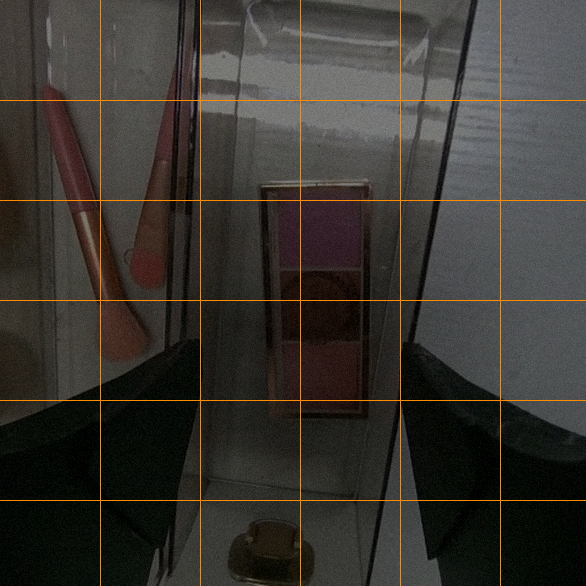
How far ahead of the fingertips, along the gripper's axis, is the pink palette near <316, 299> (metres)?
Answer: approx. 0.051 metres
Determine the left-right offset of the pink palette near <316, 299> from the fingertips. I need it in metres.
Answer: right by 0.005 metres
